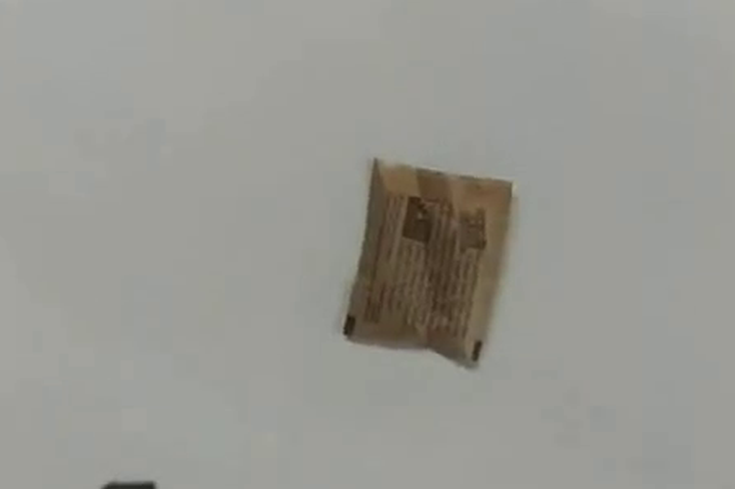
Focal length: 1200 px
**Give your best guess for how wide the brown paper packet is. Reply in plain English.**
0.049 m wide.

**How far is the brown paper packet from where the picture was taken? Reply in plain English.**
Roughly 0.412 m.

